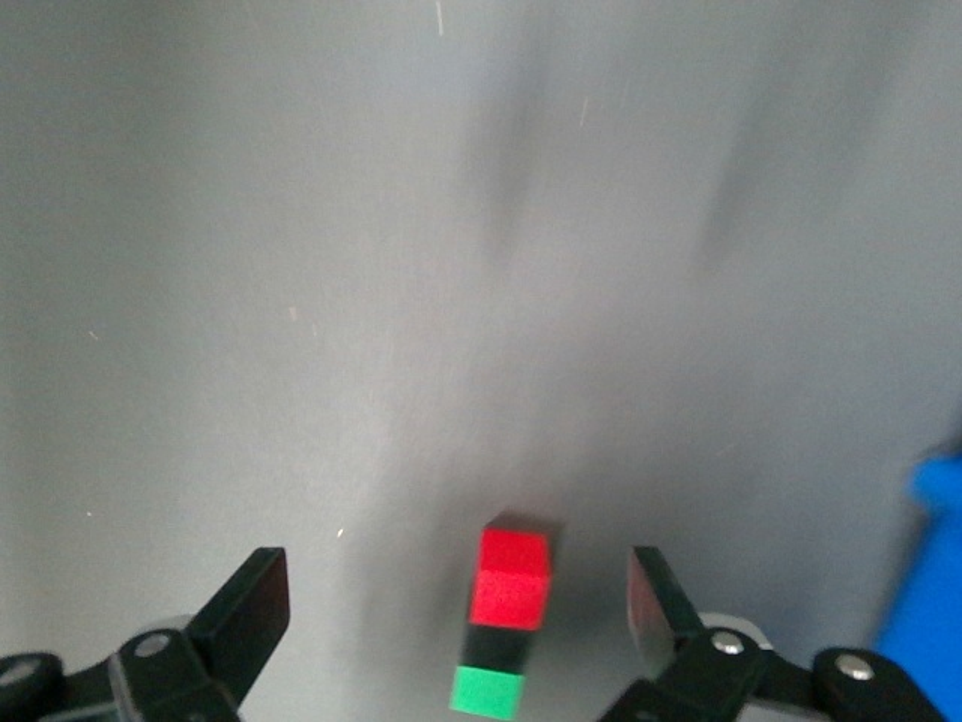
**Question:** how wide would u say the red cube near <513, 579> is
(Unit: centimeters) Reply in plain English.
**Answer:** The true width of the red cube near <513, 579> is 3.5 cm.

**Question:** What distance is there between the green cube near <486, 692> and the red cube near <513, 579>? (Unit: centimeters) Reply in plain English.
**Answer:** From the green cube near <486, 692> to the red cube near <513, 579> it is 6.3 cm.

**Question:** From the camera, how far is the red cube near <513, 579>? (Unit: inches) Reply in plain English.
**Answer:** The red cube near <513, 579> appears at a camera distance of 11.1 in.

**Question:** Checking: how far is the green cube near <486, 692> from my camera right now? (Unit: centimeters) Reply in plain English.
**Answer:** In camera coordinates, the green cube near <486, 692> has a depth of 29.1 cm.

